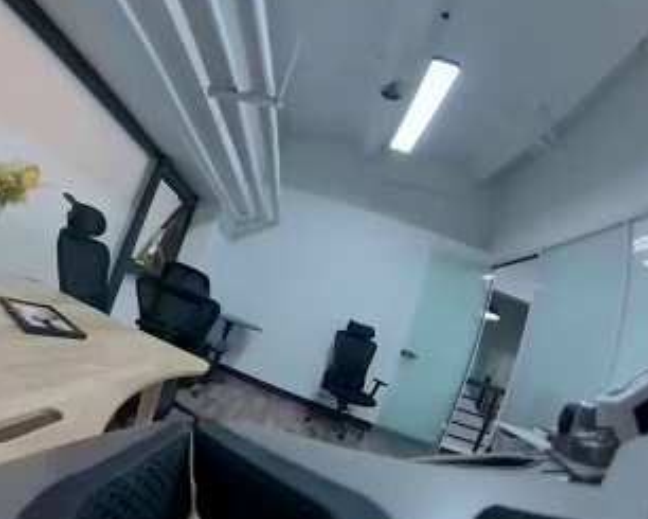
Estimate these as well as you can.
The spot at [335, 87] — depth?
The photo places the spot at [335, 87] at a depth of 3.20 m.
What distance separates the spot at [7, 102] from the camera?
The scene depth at the spot at [7, 102] is 0.76 m.
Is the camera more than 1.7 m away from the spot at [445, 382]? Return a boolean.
True
